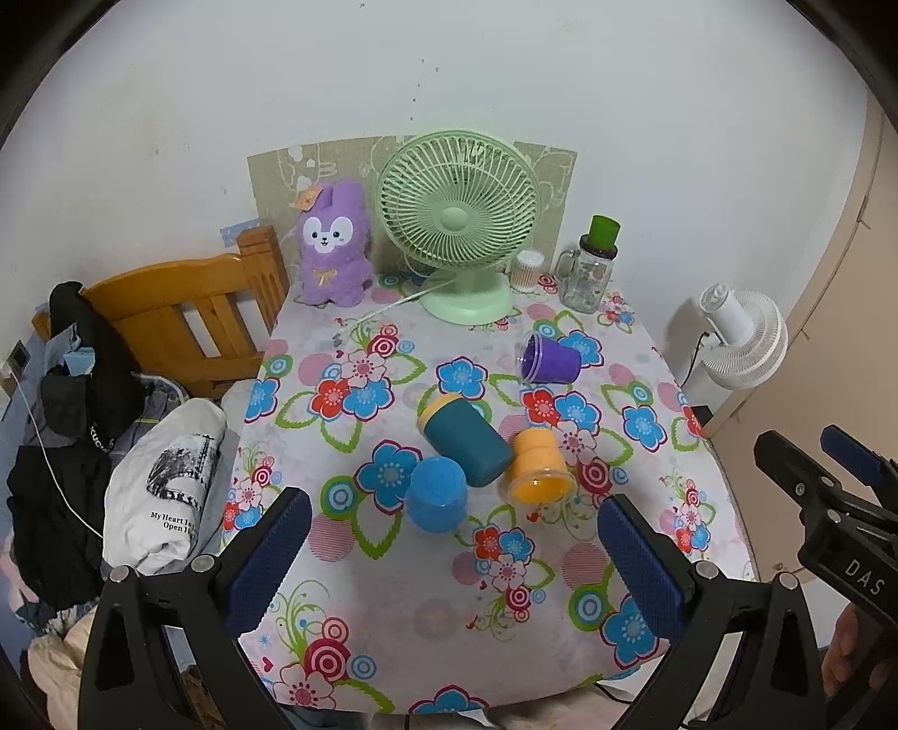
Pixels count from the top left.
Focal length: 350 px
Real dimensions only: which is smaller, the purple plush rabbit or the purple cup at 544,361?
purple cup
Tell me whether the purple plush rabbit is left or right of the purple cup at 544,361 in the image.
left
In terms of width, is the light blue cup at 438,487 larger than 100mm? Answer yes or no.
No.
Toward the purple plush rabbit: does the light blue cup at 438,487 go closer to the camera or farther from the camera?
farther
Answer up or down. In the frame, which way is the purple plush rabbit from the light blue cup at 438,487?
up
To head to the purple cup at 544,361, should the green desk fan move down or up in the image?
down
